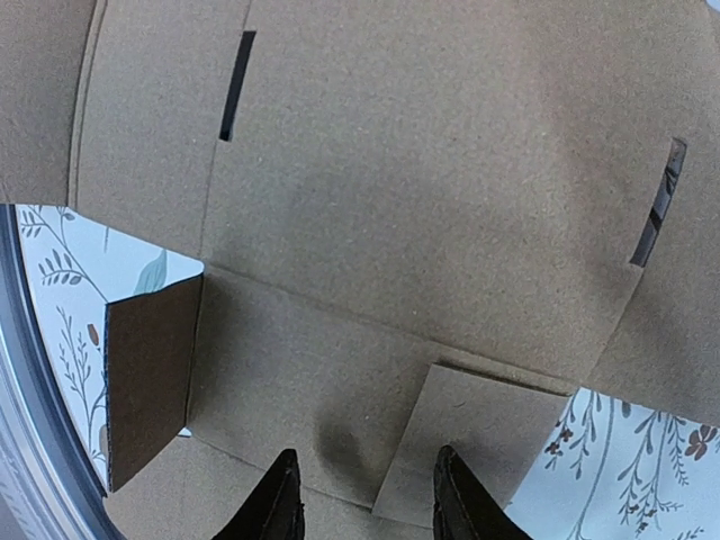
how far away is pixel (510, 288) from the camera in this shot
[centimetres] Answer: 8.9
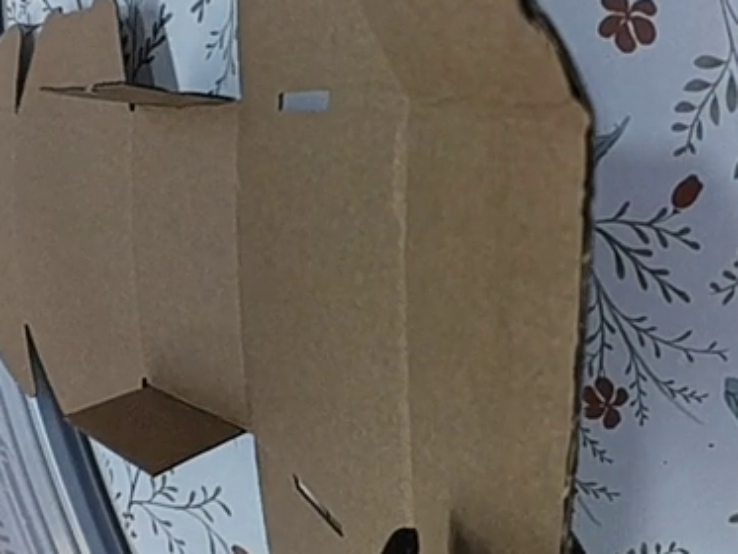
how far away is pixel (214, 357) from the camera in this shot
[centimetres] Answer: 22.3
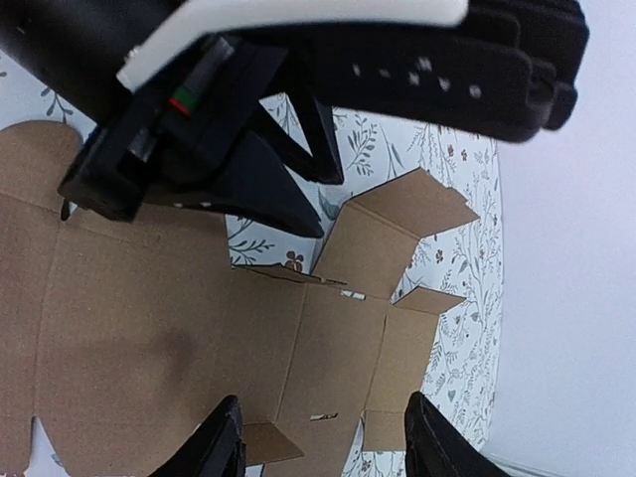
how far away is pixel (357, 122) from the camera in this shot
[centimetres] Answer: 26.5
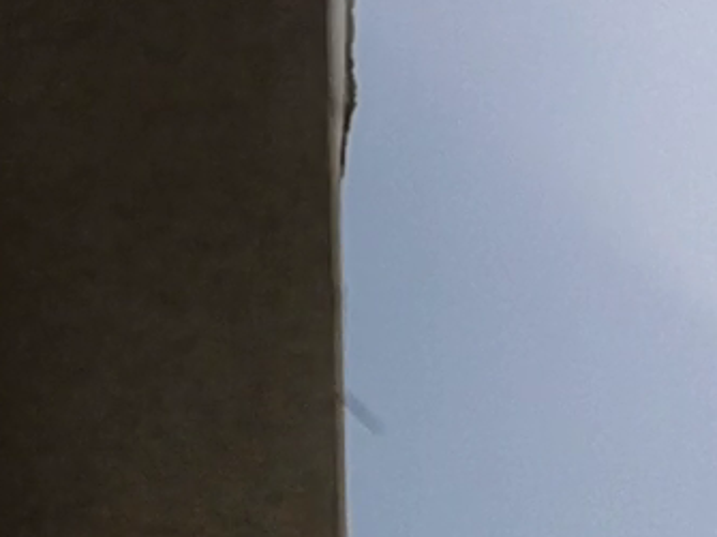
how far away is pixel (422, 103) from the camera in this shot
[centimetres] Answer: 51.6
